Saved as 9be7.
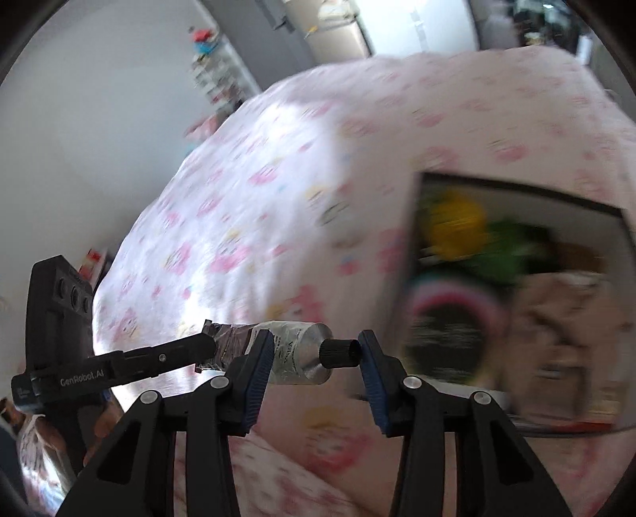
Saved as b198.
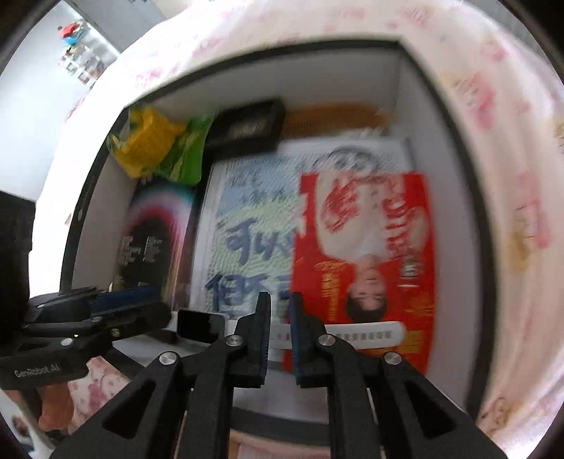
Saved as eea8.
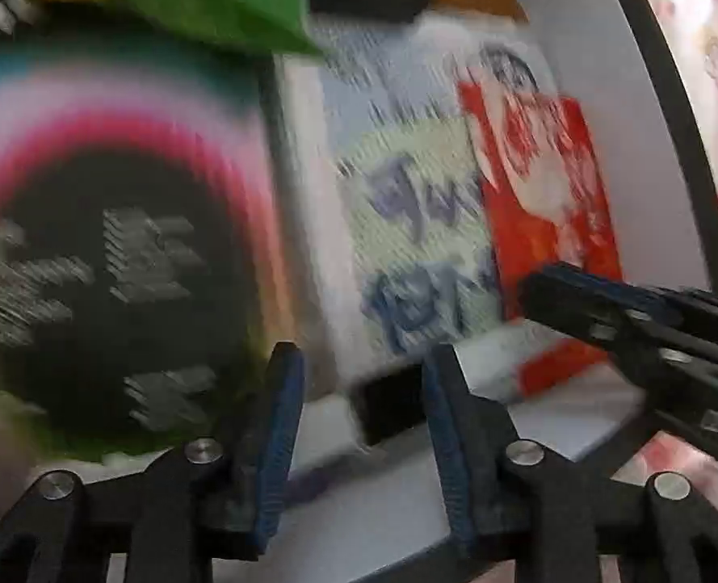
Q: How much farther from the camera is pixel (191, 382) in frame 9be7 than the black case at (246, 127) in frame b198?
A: 5.5 inches.
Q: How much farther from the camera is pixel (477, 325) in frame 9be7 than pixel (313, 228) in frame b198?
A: 2.0 inches.
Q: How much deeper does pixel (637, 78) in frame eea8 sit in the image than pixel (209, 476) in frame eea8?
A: ~4.3 inches.
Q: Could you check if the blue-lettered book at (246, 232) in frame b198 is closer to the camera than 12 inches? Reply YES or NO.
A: YES.
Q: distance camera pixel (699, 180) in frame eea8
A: ~7.0 inches.
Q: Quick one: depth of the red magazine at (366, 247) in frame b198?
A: ~4.9 inches.
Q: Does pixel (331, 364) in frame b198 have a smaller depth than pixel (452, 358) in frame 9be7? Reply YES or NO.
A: YES.
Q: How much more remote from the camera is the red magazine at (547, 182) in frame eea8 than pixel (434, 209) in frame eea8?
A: ~1.2 inches.
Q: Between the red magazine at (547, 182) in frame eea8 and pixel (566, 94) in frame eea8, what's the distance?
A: ~2.3 inches.
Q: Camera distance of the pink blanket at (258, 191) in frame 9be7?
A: ~19.2 inches.
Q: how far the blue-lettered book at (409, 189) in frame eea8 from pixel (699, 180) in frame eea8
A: ~5.3 inches.
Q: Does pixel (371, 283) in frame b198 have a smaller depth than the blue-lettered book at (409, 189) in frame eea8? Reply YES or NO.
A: YES.
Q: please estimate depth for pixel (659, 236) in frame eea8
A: ~7.9 inches.
